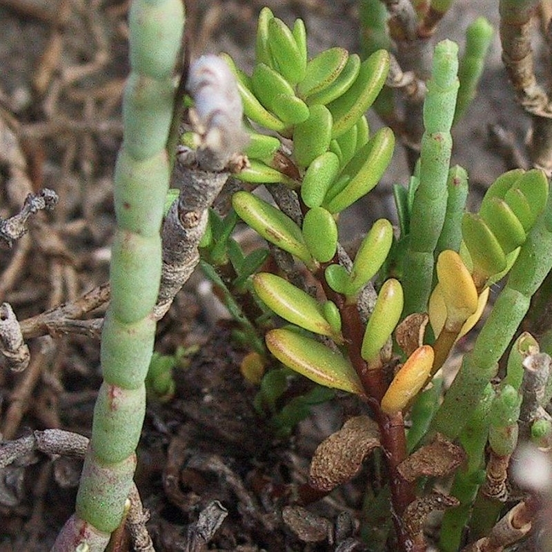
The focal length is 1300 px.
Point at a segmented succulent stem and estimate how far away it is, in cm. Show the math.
Location: (432, 177)
Endpoints: (413, 312), (448, 41)
Span in the image = √((448 - 413)² + (312 - 41)²) = 273 px
Actual span ≈ 3.0 cm
Depth = focal length × actual span / span in the image = 1300 × 3.0 / 273 = 14.3 cm
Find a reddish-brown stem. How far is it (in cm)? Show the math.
Location: (384, 420)
Endpoints: (330, 290), (411, 548)
Span in the image = √((411 - 330)² + (548 - 290)²) = 270 px
Actual span ≈ 3.0 cm
Depth = focal length × actual span / span in the image = 1300 × 3.0 / 270 = 14.4 cm
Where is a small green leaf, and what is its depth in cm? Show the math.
Location: (313, 360)
Endpoints: (266, 334), (364, 393)
Span in the image = √((364 - 266)² + (393 - 334)²) = 114 px
Actual span ≈ 1.2 cm
Depth = focal length × actual span / span in the image = 1300 × 1.2 / 114 = 13.7 cm
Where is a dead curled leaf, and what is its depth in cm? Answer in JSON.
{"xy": [343, 453], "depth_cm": 14.2}
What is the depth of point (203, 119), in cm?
11.0
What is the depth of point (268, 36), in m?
0.140
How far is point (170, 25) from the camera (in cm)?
10.8
